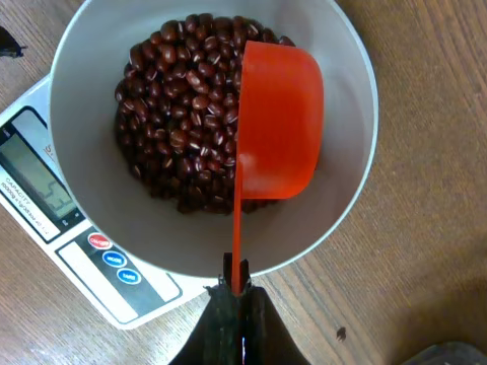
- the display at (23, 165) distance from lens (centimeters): 19.0
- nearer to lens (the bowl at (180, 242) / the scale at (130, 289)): bowl
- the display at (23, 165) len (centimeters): 5.3
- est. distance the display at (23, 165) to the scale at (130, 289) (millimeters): 99
